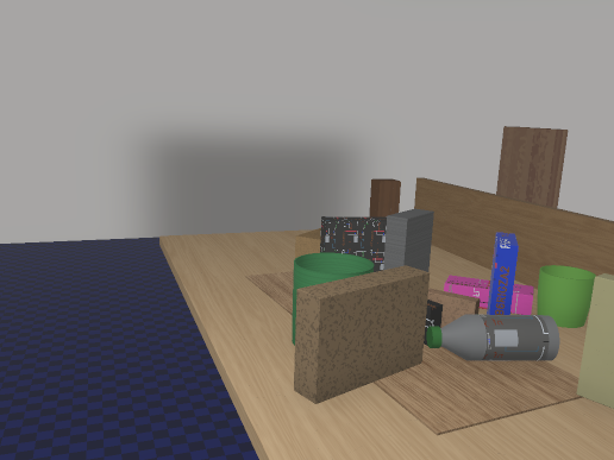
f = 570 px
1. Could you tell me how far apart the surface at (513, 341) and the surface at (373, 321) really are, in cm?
21
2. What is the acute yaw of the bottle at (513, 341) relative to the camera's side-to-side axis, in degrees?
4
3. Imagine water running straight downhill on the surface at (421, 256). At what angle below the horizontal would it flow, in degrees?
90
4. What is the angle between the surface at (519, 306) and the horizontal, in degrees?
90
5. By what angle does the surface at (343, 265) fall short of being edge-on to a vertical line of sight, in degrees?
0
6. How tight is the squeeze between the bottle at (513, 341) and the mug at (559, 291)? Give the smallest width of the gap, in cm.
13
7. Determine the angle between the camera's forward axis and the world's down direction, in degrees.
78
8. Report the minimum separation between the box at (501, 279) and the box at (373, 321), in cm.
14
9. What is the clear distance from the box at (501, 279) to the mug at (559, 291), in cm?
7
